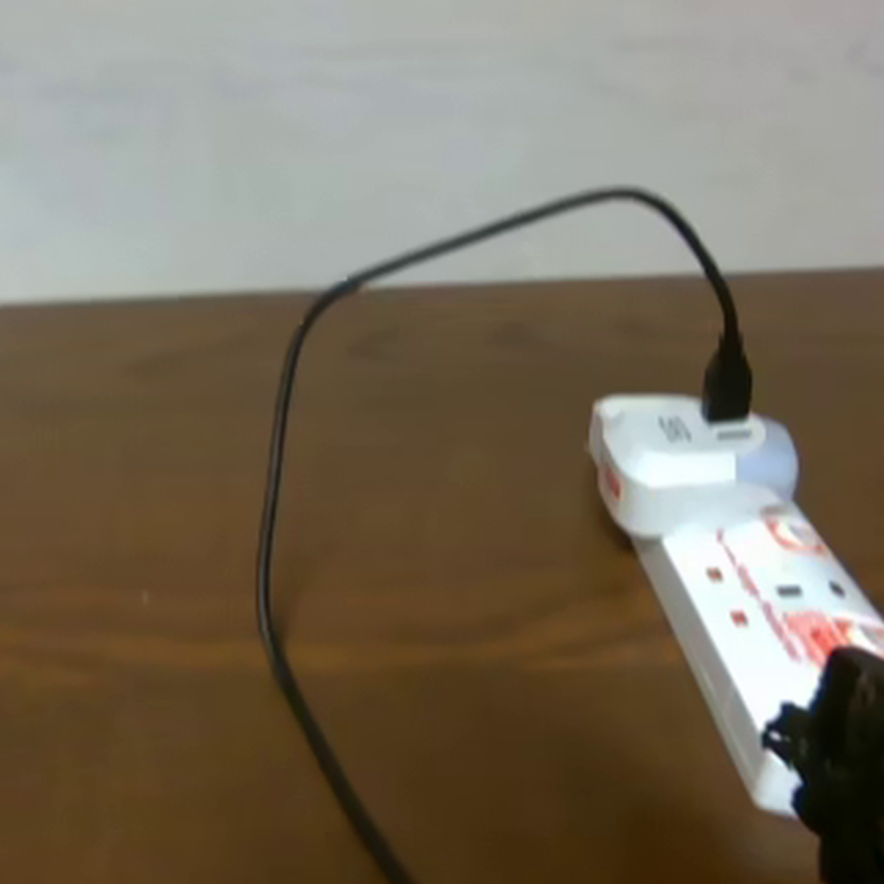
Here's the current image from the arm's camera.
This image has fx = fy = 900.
### Before grasping the adapter at pixel (692, 458), does the gripper need to go left? (Y/N)
N

### Give the along-axis distance from the fingertip plane to the socket at pixel (755, 604). I need it in cm. Leave out the unit.
18.3

### left or right to line up w/ the socket at pixel (755, 604)?
right

